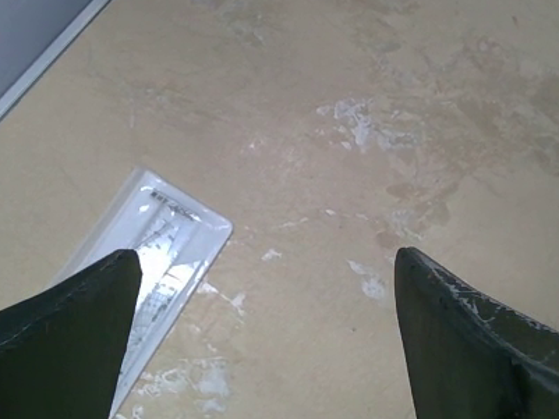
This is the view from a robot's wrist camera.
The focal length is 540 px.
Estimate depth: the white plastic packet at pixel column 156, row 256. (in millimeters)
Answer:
369 mm.
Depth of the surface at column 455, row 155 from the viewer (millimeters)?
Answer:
402 mm.
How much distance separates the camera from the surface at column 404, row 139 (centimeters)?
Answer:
40.3 cm.
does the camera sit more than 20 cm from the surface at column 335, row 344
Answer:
Yes.
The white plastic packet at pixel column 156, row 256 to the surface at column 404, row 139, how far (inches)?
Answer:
7.8 in.
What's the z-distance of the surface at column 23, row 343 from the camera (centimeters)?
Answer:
8.5 cm.
